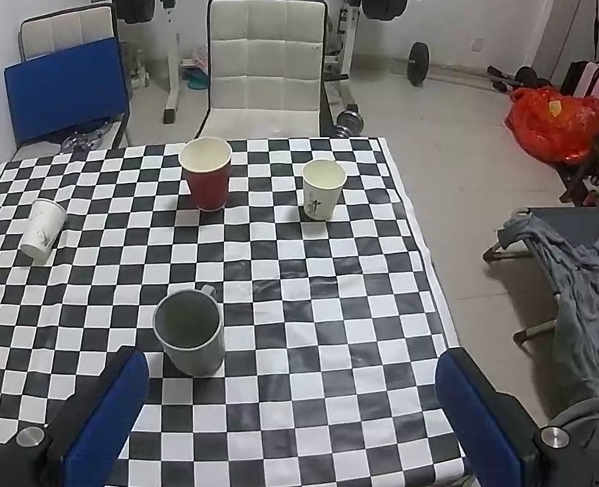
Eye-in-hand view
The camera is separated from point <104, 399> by 9.1 centimeters.
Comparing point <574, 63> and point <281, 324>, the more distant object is point <574, 63>.
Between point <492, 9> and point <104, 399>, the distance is 315.5 centimeters.
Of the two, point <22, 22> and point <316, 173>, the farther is point <22, 22>.
